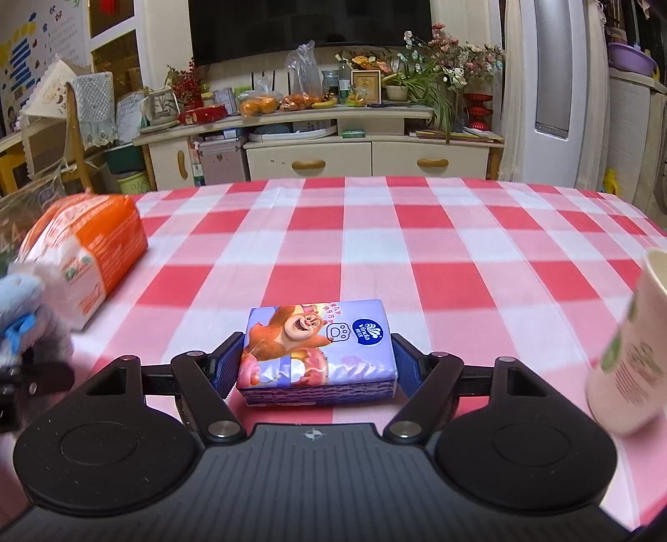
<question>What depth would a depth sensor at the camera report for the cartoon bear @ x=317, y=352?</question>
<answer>It's 11.6 centimeters away.</answer>
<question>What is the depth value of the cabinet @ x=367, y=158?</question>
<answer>120.3 centimeters.</answer>
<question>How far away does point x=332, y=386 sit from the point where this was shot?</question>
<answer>The depth is 10.7 centimeters.</answer>
